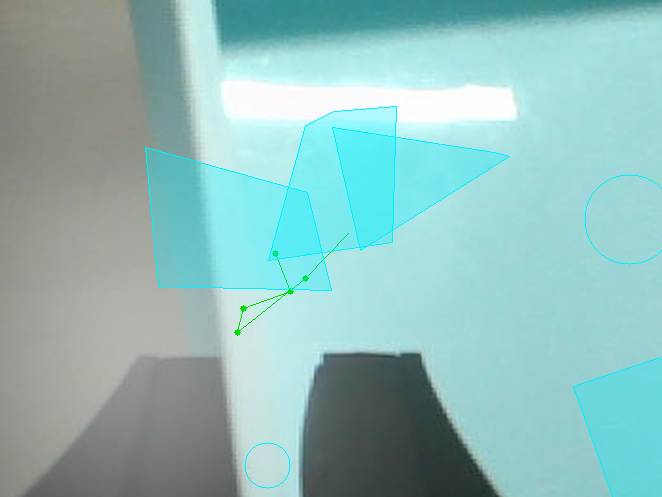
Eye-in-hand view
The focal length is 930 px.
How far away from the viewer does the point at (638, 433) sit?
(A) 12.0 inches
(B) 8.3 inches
B
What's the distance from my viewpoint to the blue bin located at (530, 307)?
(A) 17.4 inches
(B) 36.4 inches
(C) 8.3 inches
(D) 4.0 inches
C
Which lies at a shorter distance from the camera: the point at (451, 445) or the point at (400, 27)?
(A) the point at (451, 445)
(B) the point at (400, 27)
A
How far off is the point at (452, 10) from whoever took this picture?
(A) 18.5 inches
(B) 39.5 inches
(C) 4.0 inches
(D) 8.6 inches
D
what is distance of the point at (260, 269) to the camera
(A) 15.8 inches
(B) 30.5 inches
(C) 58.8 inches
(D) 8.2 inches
D
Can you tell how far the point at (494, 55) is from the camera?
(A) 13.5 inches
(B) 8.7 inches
B
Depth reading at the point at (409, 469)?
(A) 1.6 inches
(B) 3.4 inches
B
